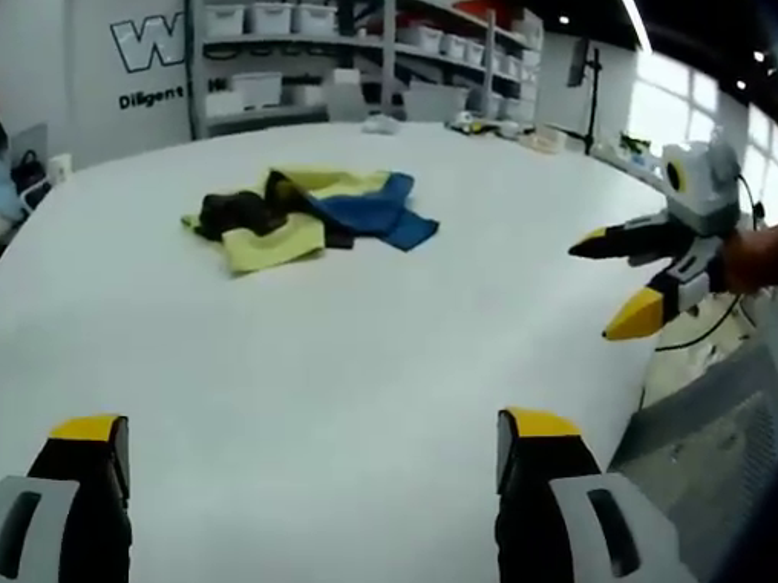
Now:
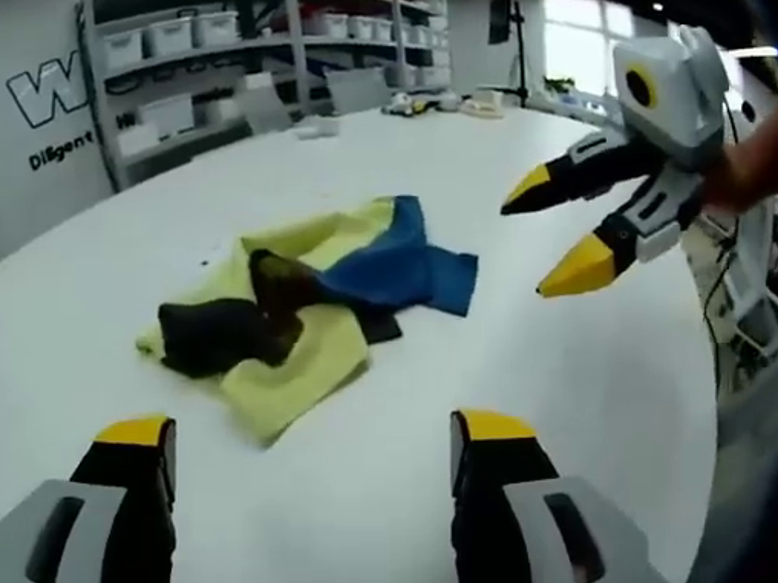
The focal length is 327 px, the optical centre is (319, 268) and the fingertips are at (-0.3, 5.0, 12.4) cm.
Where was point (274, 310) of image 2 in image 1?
[276, 211]
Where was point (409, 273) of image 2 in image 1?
[378, 217]
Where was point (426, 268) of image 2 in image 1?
[394, 220]
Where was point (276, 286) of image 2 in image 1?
[280, 195]
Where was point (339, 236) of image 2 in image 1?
[339, 184]
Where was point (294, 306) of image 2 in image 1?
[288, 210]
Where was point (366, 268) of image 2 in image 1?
[348, 205]
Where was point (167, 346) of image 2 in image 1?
[201, 217]
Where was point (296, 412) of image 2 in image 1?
[263, 264]
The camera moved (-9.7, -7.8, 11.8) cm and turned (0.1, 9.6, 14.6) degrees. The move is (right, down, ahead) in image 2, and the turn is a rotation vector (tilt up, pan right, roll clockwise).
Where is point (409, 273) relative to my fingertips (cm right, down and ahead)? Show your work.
In image 1: (378, 217)
Lens distortion: small
Corrected for the turn = (378, 217) rotated by (-0.1, -9.6, -14.6) degrees = (309, 212)
Parallax in x = 309 - 409 = -100 px
Pixels from centre = 309 - 319 = -10 px
Depth = (focal length * move right - pixels from centre * move ahead) / parallax = (327 * (-9.7) - (-10) * 11.8) / (-100) = (-3171.9 - (-118)) / (-100) = -3053.9 / (-100) = 30.5 cm
Right of the camera ≈ 8.7 cm
Down from the camera ≈ 0.4 cm
Offset = (right, down, depth) - fingertips = (8.7, 0.4, 30.5) - (-0.3, 5.0, 12.4) = (9.0, -4.6, 18.1) cm
Between the fingers? no
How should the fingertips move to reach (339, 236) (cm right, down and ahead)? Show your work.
In image 1: (339, 184)
Lens distortion: small
Corrected for the turn = (339, 184) rotated by (-0.1, -9.6, -14.6) degrees = (263, 188)
Parallax in x = 263 - 339 = -76 px
Pixels from centre = 263 - 319 = -56 px
Depth = (focal length * move right - pixels from centre * move ahead) / parallax = (327 * (-9.7) - (-56) * 11.8) / (-76) = (-3171.9 - (-660.8)) / (-76) = -2511.1 / (-76) = 33.0 cm
Right of the camera = (x - centre x) * depth / focal length = (339 - 319) * 33.0 / 327 = 2.0 cm
Down from the camera = (y - centre y) * depth / focal length = (236 - 268) * 33.0 / 327 = -3.2 cm
Offset = (right, down, depth) - fingertips = (2.0, -3.2, 33.0) - (-0.3, 5.0, 12.4) = (2.3, -8.2, 20.6) cm
Between the fingers? no
